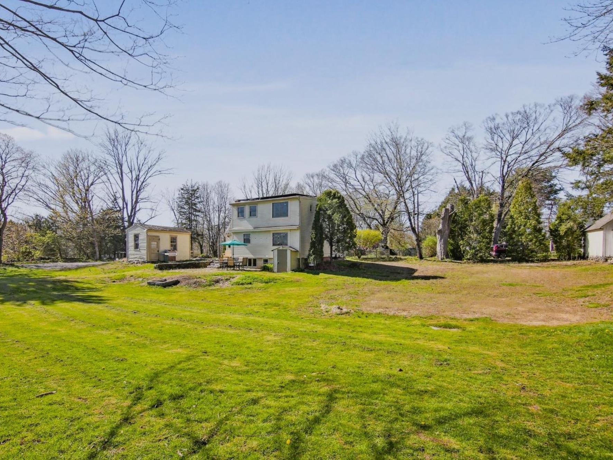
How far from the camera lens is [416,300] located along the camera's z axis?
12.7 meters

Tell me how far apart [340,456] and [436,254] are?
102 ft

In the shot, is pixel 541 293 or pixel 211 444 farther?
pixel 541 293

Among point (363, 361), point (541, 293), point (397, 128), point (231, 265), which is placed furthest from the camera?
point (397, 128)

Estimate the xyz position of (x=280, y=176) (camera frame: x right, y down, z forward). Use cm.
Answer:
(-373, -758, 4625)

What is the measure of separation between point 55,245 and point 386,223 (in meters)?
36.3

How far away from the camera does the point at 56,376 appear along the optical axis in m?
4.36

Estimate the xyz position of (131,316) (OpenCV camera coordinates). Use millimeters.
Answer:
(-4873, 2404, 8986)

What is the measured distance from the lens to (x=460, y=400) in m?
4.12

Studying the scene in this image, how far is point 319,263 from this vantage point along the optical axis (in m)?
23.5

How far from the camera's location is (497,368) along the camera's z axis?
538 cm

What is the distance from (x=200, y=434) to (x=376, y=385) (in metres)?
2.36

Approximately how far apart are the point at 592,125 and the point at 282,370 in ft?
74.8

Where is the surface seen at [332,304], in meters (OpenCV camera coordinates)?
(0.93, 2.73, 12.16)

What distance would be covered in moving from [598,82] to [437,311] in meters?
14.0

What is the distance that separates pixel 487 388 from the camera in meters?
4.53

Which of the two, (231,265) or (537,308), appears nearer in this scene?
(537,308)

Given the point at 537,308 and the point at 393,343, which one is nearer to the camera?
the point at 393,343

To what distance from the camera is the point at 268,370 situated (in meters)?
4.93

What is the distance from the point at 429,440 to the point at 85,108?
5256 millimetres

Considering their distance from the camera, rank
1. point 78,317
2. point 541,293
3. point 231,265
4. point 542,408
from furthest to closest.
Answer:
point 231,265 → point 541,293 → point 78,317 → point 542,408

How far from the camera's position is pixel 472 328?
8391 mm

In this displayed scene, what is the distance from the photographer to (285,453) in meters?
3.00
